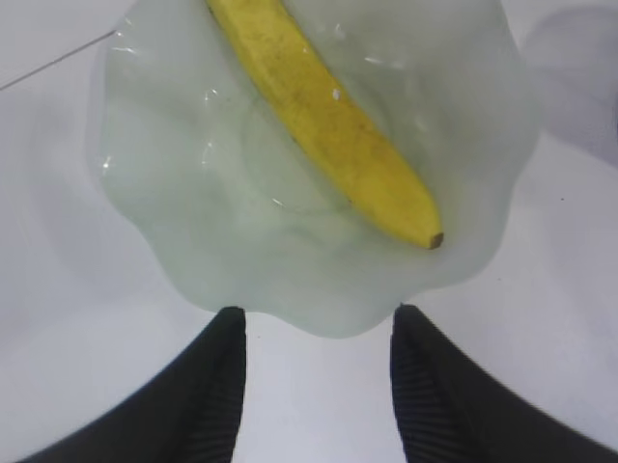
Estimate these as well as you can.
(1) the spot at 49,391 further than 7 inches from cam
Solution: yes
(2) What's the distance to the spot at 489,354 from the camera position in inches? Spell it out.
Solution: eleven inches
(3) Distance of the spot at 320,23 from the lens in inches? Spell it out.
Solution: eleven inches
(4) Along the viewing direction, how far away is the spot at 414,90 in inches? Spell it out.
Solution: eleven inches
